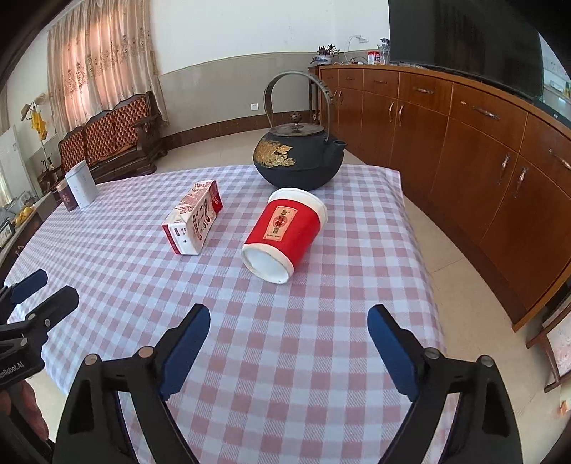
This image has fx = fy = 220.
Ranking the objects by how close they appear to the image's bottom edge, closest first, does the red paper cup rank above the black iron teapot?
Yes.

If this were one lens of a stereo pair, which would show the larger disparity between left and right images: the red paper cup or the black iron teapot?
The red paper cup.

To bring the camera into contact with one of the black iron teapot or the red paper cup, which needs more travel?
The black iron teapot.

